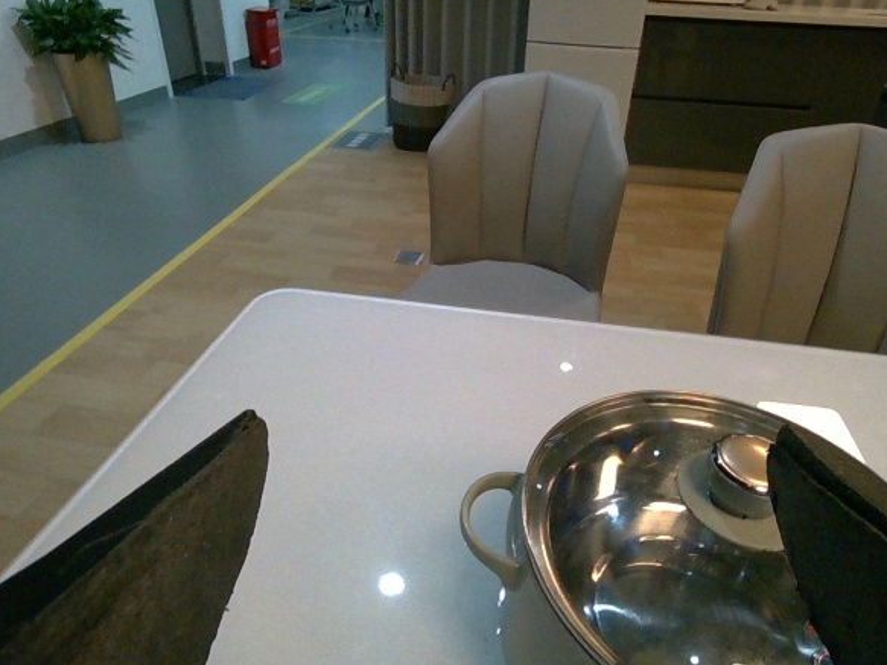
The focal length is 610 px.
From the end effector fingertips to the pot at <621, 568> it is 0.382 m.
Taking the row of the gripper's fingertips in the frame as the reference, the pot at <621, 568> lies below it.
